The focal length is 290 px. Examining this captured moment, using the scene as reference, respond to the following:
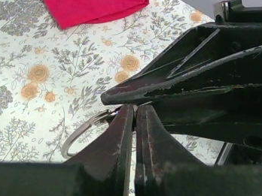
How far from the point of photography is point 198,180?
33mm

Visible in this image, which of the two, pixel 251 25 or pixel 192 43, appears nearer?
pixel 251 25

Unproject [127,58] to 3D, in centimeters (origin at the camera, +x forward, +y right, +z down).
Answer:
(61.1, -0.8, -8.4)

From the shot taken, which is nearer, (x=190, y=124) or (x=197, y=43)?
(x=190, y=124)

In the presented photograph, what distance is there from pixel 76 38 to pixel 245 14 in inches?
19.02

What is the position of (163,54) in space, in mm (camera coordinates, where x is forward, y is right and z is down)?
(180, 20, -27)

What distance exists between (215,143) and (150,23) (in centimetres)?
30.3

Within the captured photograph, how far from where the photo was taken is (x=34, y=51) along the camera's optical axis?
0.58 meters

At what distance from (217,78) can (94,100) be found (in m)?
0.43

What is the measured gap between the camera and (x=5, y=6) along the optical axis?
0.62m

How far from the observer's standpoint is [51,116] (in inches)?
20.75

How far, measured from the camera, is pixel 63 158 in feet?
1.63

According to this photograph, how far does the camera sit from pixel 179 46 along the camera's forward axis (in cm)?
18.3

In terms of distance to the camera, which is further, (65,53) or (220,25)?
(65,53)

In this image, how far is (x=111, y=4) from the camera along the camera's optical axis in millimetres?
653

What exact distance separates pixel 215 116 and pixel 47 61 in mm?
476

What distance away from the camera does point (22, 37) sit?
59.0 centimetres
